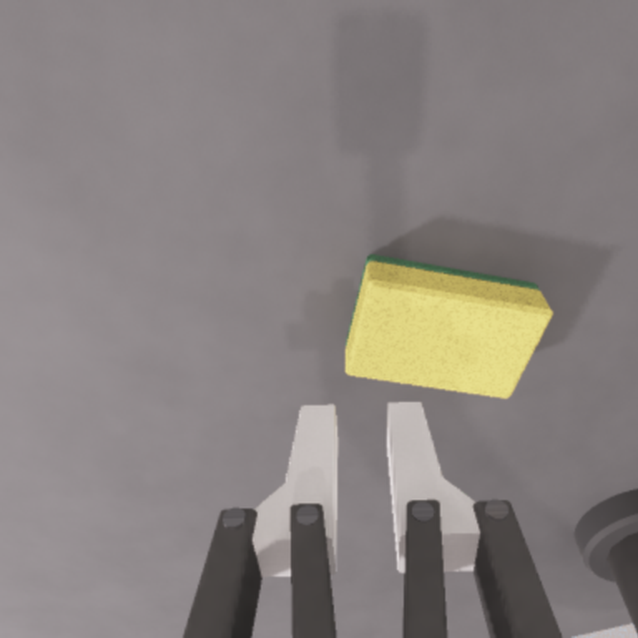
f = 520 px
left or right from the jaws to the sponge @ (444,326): right
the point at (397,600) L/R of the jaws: right
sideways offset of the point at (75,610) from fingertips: left 23.5 centimetres
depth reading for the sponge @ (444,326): 23.7 centimetres
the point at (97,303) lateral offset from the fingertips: left 12.9 centimetres
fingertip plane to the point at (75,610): 12.2 centimetres
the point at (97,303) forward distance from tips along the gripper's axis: 12.1 centimetres
